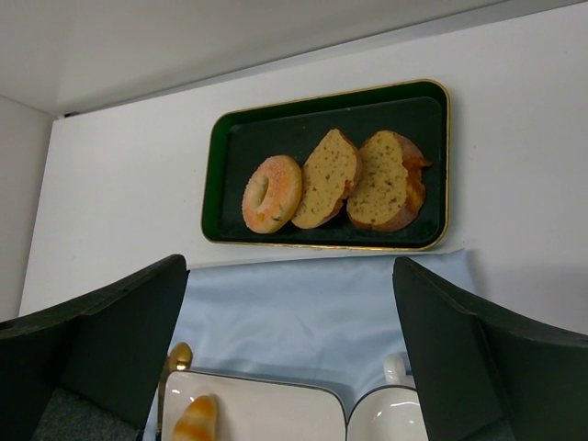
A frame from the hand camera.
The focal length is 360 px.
the spot at (515, 98) depth (from camera)	353 mm
point-to-point distance the plate at (266, 409)–the spot at (479, 192)	327 mm
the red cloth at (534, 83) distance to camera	No red cloth in this image
the spot at (212, 401) distance from lens	435 mm
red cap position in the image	Not in the image
depth order the bread at (196, 418) vs the spot at (469, 424) - farther	The bread at (196, 418)
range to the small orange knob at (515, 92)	Not visible
